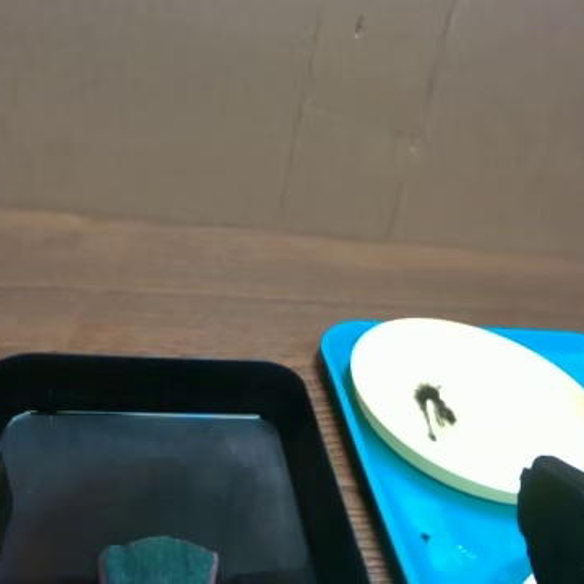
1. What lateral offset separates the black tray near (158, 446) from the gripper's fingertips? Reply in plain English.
My estimate is 63 millimetres to the left.
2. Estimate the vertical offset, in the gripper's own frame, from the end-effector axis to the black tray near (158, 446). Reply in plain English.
The gripper should go 145 millimetres down.
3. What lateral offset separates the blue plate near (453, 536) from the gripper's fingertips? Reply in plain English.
My estimate is 105 millimetres to the right.
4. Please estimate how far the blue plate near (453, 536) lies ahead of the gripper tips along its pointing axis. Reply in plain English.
Roughly 133 millimetres.
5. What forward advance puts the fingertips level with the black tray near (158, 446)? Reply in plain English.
Roughly 168 millimetres ahead of the tips.
